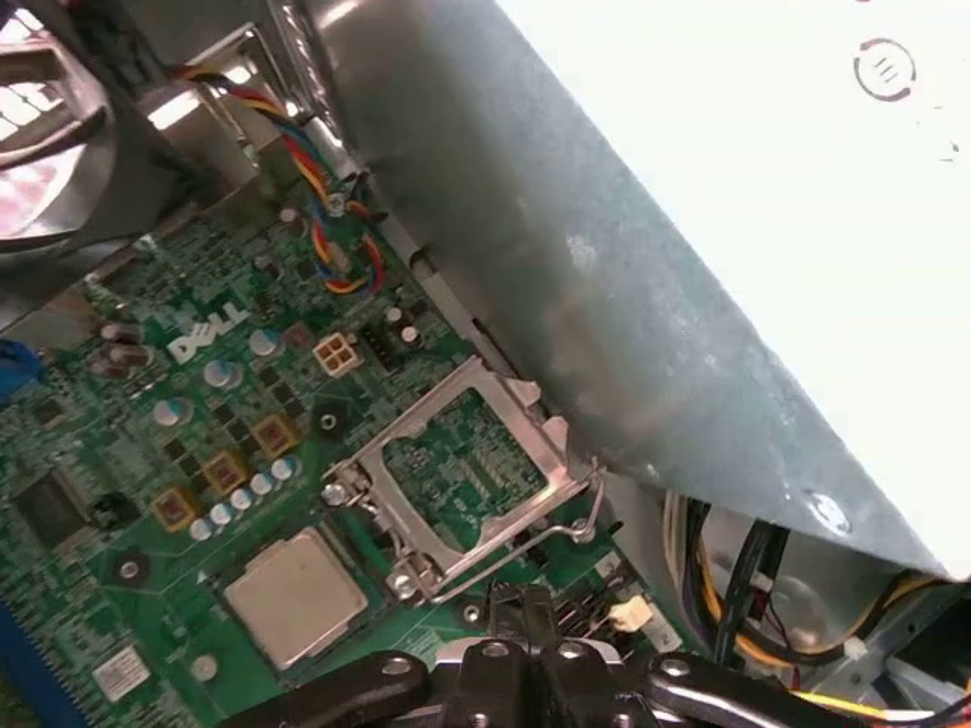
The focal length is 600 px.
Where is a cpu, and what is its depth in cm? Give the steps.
Position in the image: (296, 596)
Opposite edges: (249, 630), (343, 564)
Apparent span = sqrt((343 - 249)**2 + (630 - 564)**2) = 115 px
Physical span ~ 3.4 cm
Distance from the camera = focal length * physical span / apparent span = 600 * 3.4 / 115 = 17.7 cm
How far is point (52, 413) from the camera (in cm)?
18.6
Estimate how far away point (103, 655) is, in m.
0.181
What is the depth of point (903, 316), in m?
0.055
